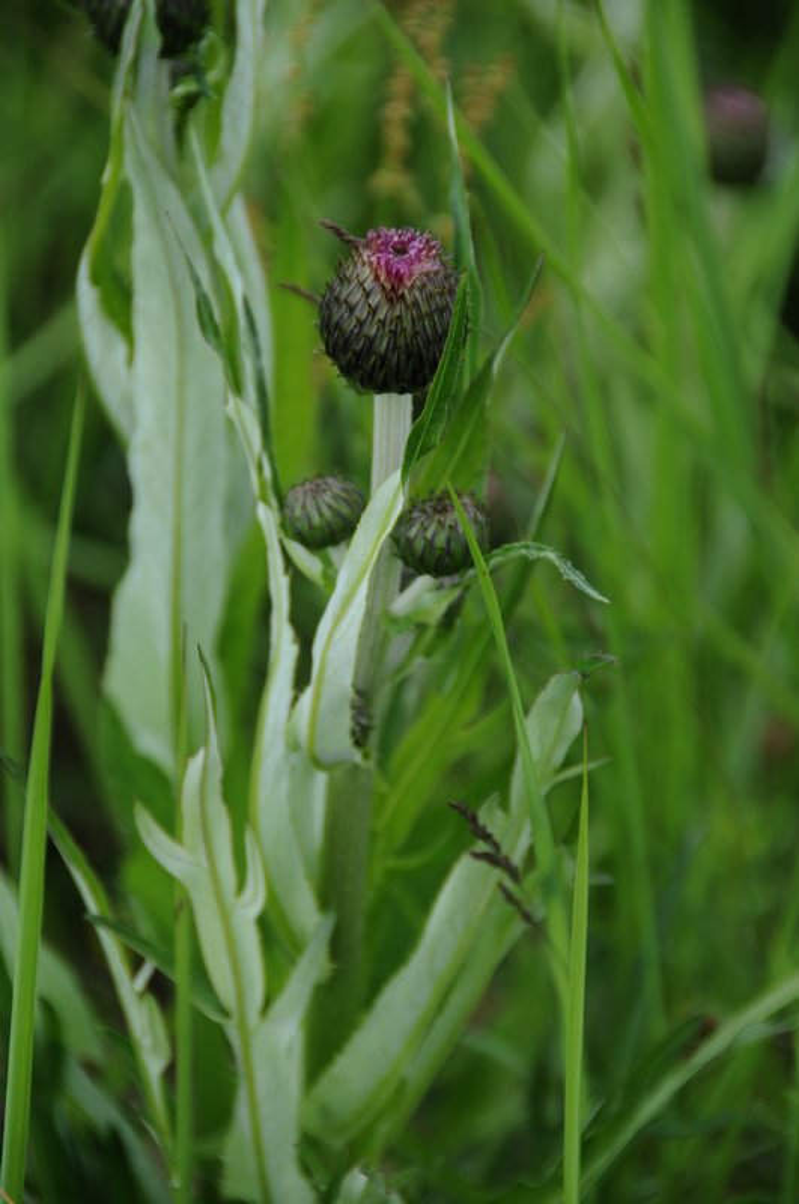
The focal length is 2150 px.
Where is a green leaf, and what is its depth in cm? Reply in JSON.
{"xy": [169, 471], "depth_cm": 40.8}
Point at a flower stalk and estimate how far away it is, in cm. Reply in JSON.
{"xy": [358, 778], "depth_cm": 37.0}
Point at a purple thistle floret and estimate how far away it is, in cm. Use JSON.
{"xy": [388, 309], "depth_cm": 33.1}
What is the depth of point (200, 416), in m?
0.40
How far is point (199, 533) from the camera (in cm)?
41.7
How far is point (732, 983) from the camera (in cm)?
47.6
